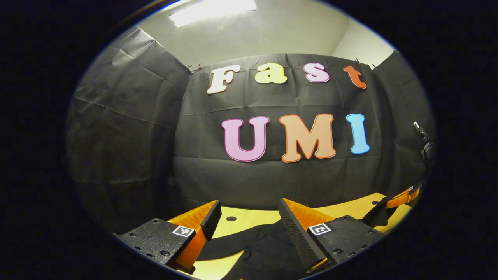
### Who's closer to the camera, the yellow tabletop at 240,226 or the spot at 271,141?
I'd say the yellow tabletop at 240,226.

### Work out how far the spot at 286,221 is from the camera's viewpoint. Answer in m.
Around 0.101 metres.

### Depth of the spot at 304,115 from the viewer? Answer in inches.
I'd estimate 25.4 inches.

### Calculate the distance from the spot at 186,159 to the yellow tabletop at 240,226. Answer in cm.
Close to 62.0 centimetres.

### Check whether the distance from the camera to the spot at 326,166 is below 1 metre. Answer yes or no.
Yes

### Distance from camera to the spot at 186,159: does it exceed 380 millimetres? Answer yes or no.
Yes

